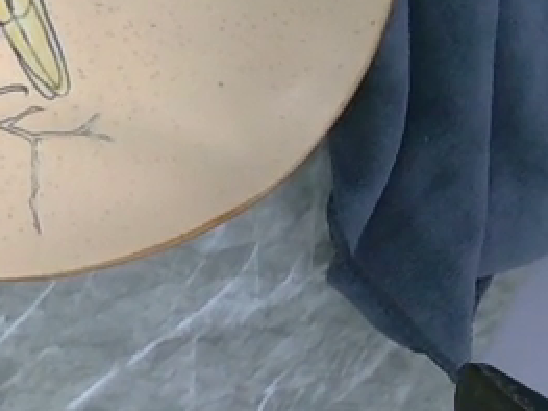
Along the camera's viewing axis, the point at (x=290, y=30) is 26 cm out.
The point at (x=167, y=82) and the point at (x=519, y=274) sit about 20 cm from each other.
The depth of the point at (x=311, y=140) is 26 cm.
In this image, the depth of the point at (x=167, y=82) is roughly 25 cm.
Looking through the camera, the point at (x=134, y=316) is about 30 cm away.
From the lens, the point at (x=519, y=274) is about 38 cm away.
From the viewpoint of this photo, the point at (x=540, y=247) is 34 cm away.
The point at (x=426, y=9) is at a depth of 27 cm.
